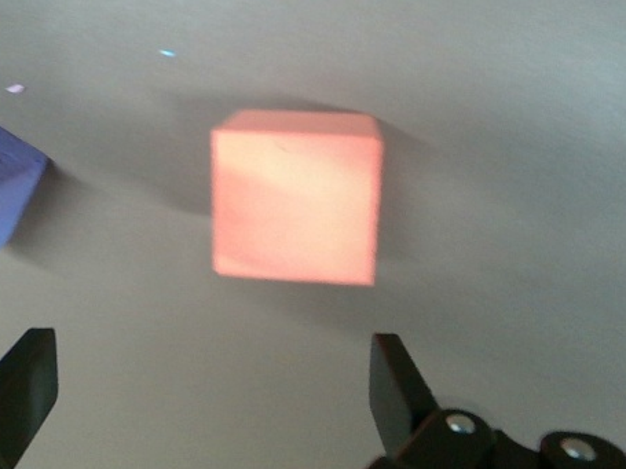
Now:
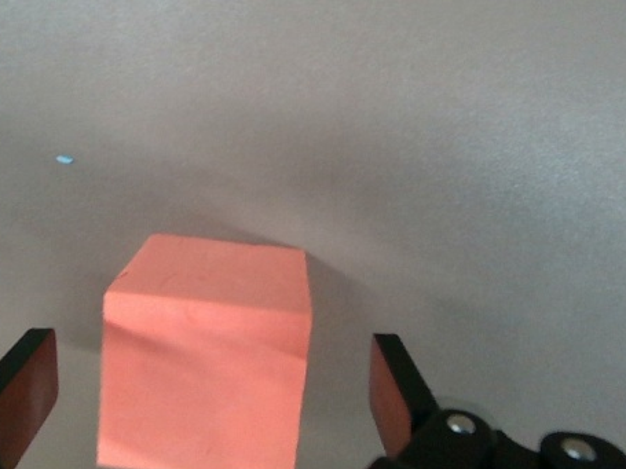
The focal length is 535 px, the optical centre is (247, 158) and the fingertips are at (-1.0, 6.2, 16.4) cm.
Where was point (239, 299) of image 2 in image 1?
[321, 131]
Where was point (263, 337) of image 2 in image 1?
[342, 159]
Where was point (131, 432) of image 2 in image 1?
[241, 246]
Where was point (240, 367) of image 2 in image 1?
[324, 187]
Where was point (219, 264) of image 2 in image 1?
[302, 119]
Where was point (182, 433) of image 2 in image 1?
[281, 245]
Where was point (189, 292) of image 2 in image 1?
[279, 129]
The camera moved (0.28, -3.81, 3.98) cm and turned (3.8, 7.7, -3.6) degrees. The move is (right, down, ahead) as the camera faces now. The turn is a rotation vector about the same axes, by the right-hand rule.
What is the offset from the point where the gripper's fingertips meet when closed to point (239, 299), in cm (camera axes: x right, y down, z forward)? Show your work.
Same point in image 1: (321, 131)
Lens distortion: small
With the camera's turn undone = (321, 131) rotated by (-3.8, -7.7, 3.6) degrees = (249, 169)
Disparity in y = 169 - 299 = -130 px
Pixels from centre = 169 - 158 = 11 px
Depth = (focal length * move down - pixels from centre * move ahead) / disparity = (535 * (-3.81) - 11 * 3.98) / (-130) = (-2038.35 - 43.78) / (-130) = -2082.13 / (-130) = 16.0 cm
Right of the camera = (x - centre x) * depth / focal length = (239 - 247) * 16.0 / 535 = -0.2 cm
Down from the camera = (y - centre y) * depth / focal length = (299 - 158) * 16.0 / 535 = 4.2 cm
From the fingertips = (right, down, depth) - fingertips = (-0.2, 4.2, 16.0) - (-1.0, 6.2, 16.4) = (0.8, -2.0, -0.4) cm
Between the fingers? no
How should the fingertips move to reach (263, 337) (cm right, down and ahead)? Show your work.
Same point in image 1: (342, 159)
Lens distortion: small
With the camera's turn undone = (342, 159) rotated by (-3.8, -7.7, 3.6) degrees = (268, 198)
Disparity in y = 198 - 337 = -139 px
Pixels from centre = 198 - 158 = 40 px
Depth = (focal length * move down - pixels from centre * move ahead) / disparity = (535 * (-3.81) - 40 * 3.98) / (-139) = (-2038.35 - 159.2) / (-139) = -2197.55 / (-139) = 15.8 cm
Right of the camera = (x - centre x) * depth / focal length = (263 - 247) * 15.8 / 535 = 0.5 cm
Down from the camera = (y - centre y) * depth / focal length = (337 - 158) * 15.8 / 535 = 5.3 cm
From the fingertips = (right, down, depth) - fingertips = (0.5, 5.3, 15.8) - (-1.0, 6.2, 16.4) = (1.5, -0.9, -0.6) cm
Between the fingers? yes
